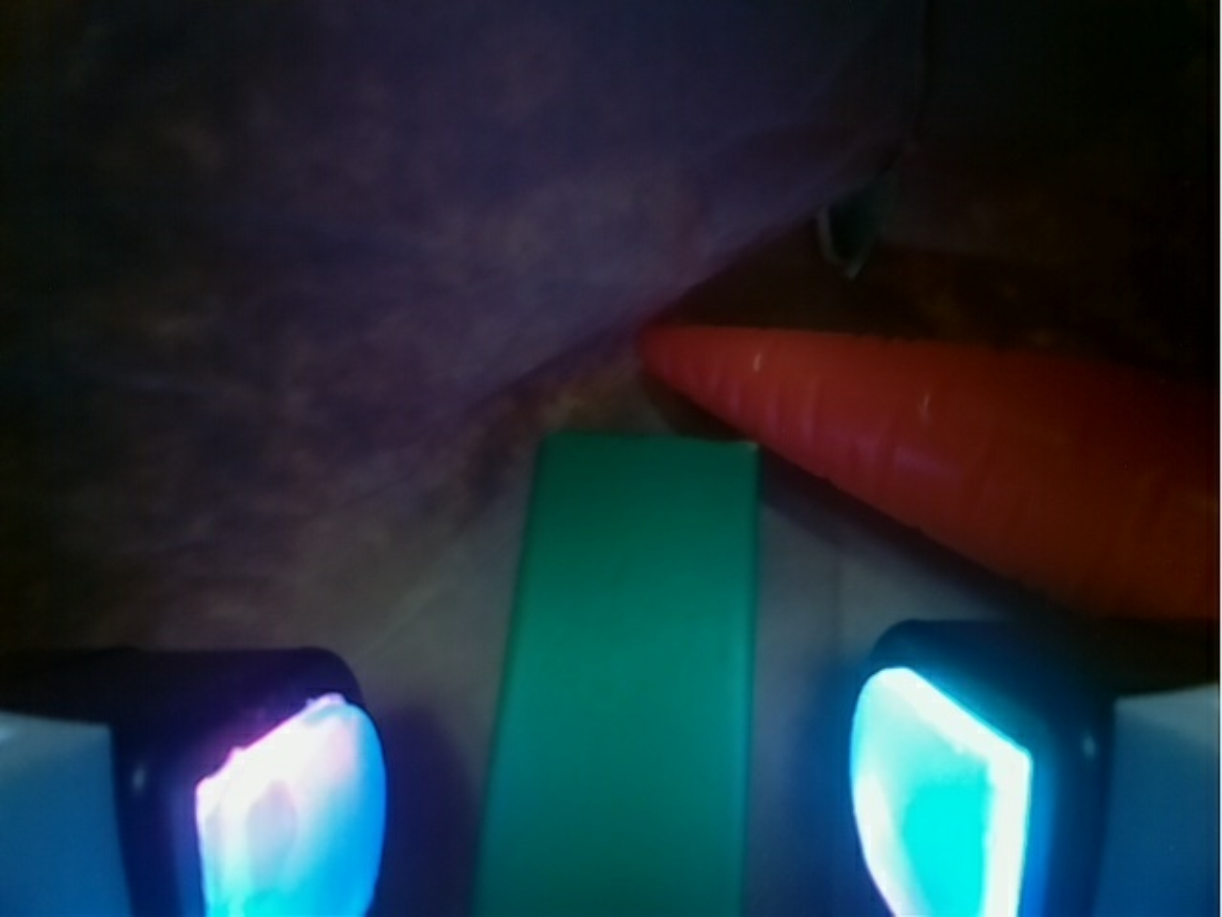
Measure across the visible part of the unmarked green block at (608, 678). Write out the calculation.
Real span ≈ 2.9 cm
Endpoints: (507, 673), (749, 685)
Span in the image = √((749 − 507)² + (685 − 673)²) = 242 px
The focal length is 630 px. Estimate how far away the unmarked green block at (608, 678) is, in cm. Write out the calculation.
Depth = focal length × real span / span in the image = 630 × 2.9 / 242 = 7.5 cm
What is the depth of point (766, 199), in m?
0.077
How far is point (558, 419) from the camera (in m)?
0.096
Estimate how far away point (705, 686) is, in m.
0.073
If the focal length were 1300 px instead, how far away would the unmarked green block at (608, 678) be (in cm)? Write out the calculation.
Depth = focal length × real span / span in the image = 1300 × 2.9 / 242 = 15.6 cm
